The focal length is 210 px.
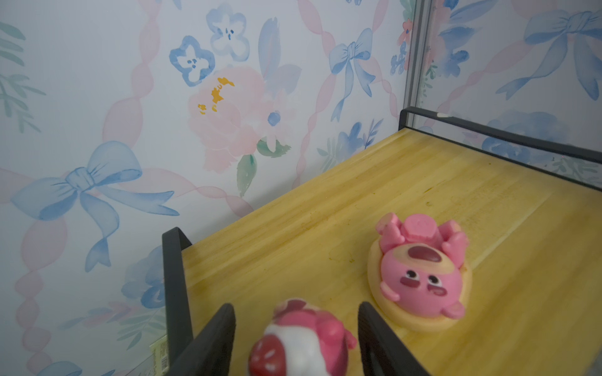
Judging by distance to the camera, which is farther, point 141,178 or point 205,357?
point 141,178

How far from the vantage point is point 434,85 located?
62.5cm

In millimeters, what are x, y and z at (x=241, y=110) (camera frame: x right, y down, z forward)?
(-102, -145, 397)

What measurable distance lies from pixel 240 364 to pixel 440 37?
772mm

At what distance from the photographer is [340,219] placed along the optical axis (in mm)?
182

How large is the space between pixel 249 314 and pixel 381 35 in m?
0.637

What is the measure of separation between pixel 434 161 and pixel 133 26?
0.398 meters

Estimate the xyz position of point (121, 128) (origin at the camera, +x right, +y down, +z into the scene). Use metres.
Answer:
(-0.253, -0.086, 0.304)

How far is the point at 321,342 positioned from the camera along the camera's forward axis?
0.226 feet

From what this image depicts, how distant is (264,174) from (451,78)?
0.575 m

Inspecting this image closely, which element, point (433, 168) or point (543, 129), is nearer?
point (433, 168)

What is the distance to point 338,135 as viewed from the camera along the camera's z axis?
0.573 metres

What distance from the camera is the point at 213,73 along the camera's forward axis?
34.7 centimetres

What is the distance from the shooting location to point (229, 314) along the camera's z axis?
8.6cm

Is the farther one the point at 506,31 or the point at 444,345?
the point at 506,31

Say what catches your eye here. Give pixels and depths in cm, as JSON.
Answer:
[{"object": "dark pink bear figurine", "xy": [303, 338], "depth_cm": 6.8}]

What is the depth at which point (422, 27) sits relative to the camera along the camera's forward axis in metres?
0.563

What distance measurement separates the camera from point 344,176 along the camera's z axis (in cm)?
22.3
